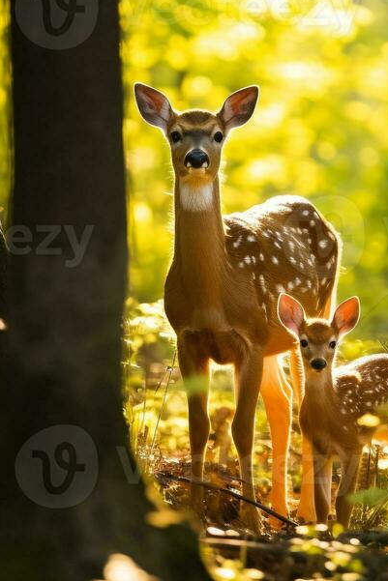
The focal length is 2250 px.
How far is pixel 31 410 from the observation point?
29.8 feet

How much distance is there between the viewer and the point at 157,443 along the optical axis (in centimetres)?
1612

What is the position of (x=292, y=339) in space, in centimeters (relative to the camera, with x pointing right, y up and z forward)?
(70, -35, 1587)

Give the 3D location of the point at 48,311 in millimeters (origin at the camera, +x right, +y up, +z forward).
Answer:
(-590, -86, 9141)

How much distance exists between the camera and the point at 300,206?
18134 mm

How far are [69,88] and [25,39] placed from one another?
0.93 ft

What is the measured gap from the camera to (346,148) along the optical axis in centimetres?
5304

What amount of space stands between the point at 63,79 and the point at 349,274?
3290cm

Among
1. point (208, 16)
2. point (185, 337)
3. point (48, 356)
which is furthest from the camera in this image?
point (208, 16)

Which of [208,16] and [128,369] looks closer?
[128,369]

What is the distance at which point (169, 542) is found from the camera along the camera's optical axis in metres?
9.05

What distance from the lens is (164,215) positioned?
150 ft

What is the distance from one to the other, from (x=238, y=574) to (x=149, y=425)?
6338mm

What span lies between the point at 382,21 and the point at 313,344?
44.9m

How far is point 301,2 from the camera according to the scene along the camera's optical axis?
34.7 metres

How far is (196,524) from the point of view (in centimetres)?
1125

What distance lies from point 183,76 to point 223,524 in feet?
91.3

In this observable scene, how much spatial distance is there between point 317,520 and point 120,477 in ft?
15.7

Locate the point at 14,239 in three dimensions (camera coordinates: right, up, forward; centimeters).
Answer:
(-73, 21, 917)

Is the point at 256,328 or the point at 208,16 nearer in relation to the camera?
the point at 256,328

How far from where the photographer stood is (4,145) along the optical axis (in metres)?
31.4

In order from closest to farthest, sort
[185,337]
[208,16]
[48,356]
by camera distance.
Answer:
[48,356] < [185,337] < [208,16]

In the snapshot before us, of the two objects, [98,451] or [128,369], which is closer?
[98,451]
